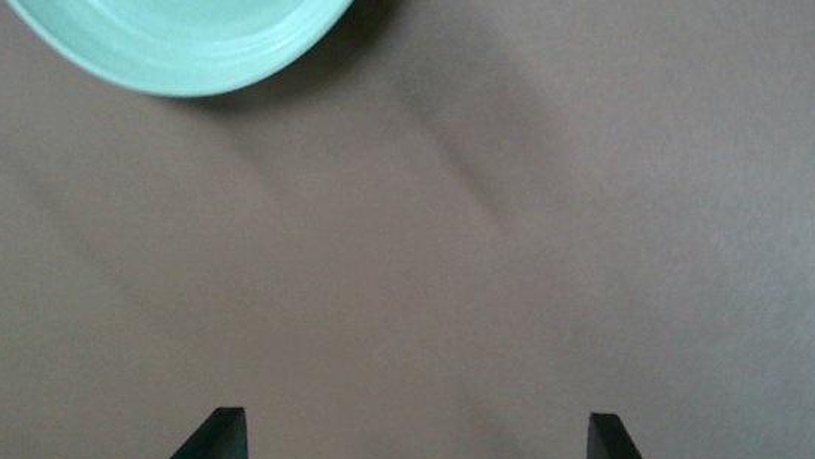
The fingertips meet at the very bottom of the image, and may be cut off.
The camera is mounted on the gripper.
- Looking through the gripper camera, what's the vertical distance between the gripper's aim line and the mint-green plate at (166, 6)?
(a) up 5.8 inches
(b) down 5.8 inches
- (a) up 5.8 inches
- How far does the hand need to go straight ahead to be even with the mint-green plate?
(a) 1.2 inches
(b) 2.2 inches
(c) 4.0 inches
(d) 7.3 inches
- (c) 4.0 inches
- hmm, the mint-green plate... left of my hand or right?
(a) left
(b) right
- (a) left
